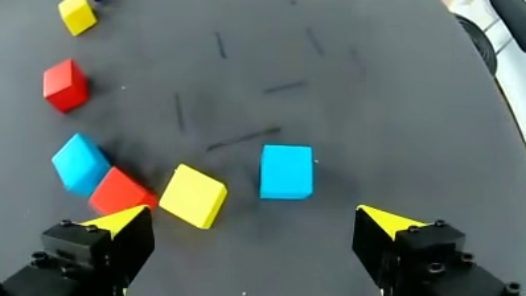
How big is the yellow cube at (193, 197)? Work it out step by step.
Actual span: about 3.3 cm
Endpoints: (168, 185), (218, 210)
Apparent span = sqrt((218 - 168)^2 + (210 - 185)^2) = 56 px
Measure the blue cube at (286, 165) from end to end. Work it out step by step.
Actual span: about 3.3 cm
Endpoints: (286, 146), (286, 198)
Apparent span = 198 - 146 = 52 px
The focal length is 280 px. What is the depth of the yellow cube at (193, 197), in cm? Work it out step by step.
Distance = focal length * actual span / apparent span = 280 * 3.3 / 56 = 16.5 cm
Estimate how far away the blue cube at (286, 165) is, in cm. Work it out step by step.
Distance = focal length * actual span / apparent span = 280 * 3.3 / 52 = 17.8 cm
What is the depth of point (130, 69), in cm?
22.5
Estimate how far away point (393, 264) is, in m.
0.071
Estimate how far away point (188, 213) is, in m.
0.150
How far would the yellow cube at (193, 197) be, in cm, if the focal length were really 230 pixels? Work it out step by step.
Distance = focal length * actual span / apparent span = 230 * 3.3 / 56 = 13.6 cm
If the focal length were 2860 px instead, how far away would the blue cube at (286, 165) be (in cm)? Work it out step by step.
Distance = focal length * actual span / apparent span = 2860 * 3.3 / 52 = 181.5 cm
